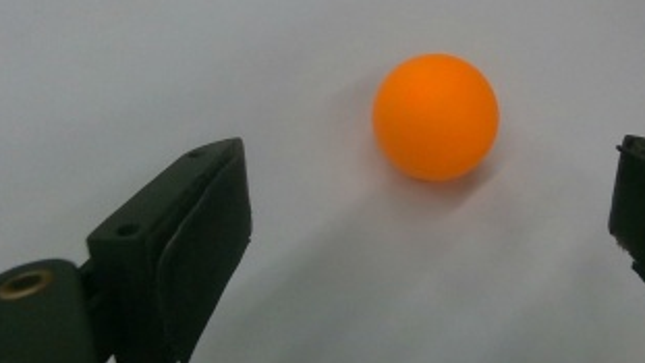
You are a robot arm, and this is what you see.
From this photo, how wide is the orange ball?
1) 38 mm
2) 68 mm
1
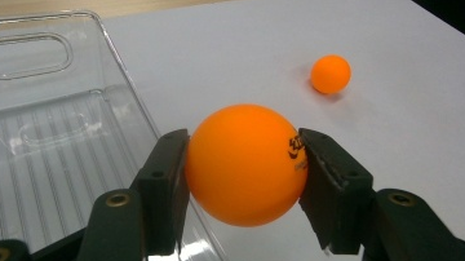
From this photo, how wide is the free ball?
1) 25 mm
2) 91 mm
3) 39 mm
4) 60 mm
3
